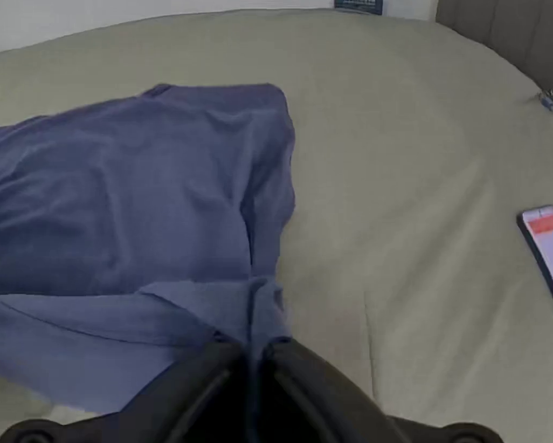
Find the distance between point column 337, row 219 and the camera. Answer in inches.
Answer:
It's about 11.0 inches away.
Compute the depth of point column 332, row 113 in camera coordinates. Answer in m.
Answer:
It's about 0.385 meters away.
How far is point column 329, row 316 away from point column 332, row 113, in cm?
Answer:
Around 26.9 centimeters, point to point.
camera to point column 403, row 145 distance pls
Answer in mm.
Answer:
Point column 403, row 145 sits about 344 millimeters away.
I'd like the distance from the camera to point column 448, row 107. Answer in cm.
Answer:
40.1 centimeters, roughly.
